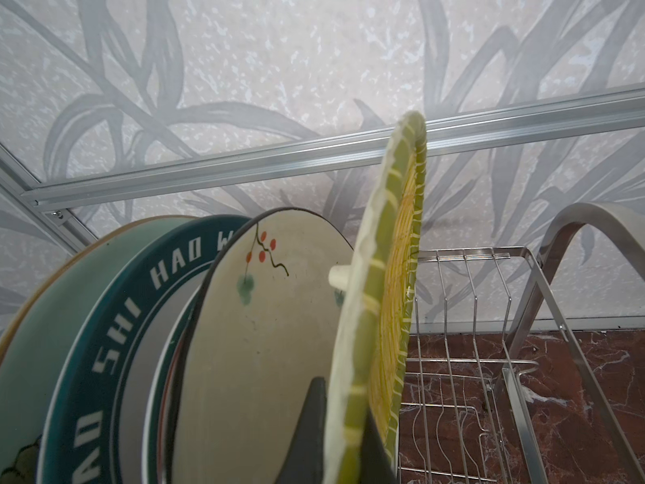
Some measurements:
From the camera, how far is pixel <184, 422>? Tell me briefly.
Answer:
The scene depth at pixel <184, 422> is 0.086 meters.
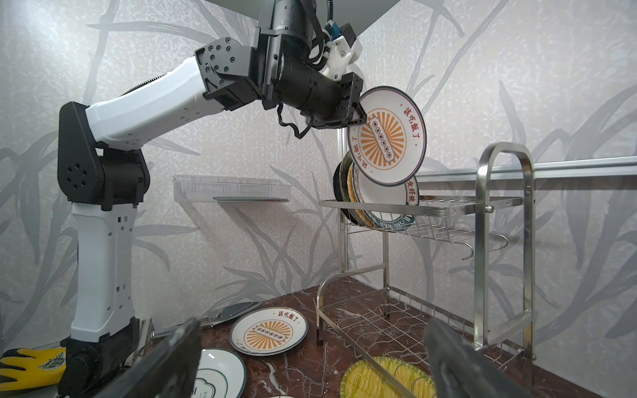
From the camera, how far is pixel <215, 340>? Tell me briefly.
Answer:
The scene depth at pixel <215, 340> is 0.569 meters.
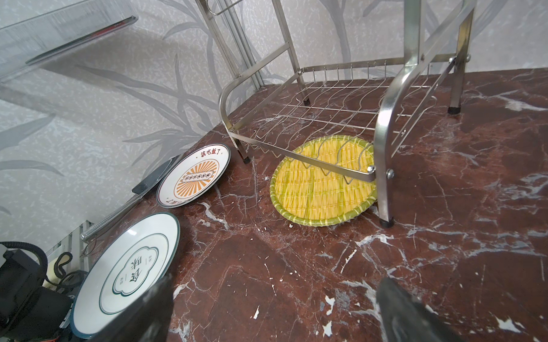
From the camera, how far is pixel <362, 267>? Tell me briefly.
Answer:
The scene depth at pixel <362, 267> is 0.234 meters.
